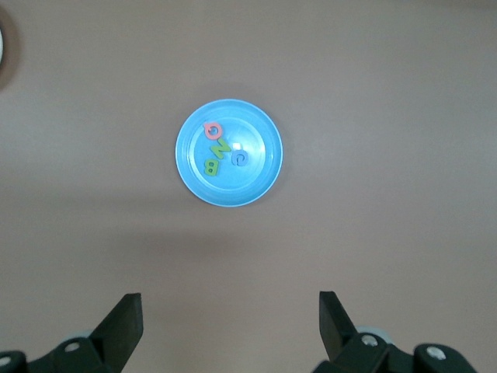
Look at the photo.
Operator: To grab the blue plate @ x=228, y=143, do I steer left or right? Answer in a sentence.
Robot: For the blue plate @ x=228, y=143, it's left.
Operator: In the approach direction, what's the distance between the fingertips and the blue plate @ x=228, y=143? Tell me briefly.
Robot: Looks like 42.2 centimeters.
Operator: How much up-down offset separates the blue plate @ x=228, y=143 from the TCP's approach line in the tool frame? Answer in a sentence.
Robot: Go 9.6 centimeters up.
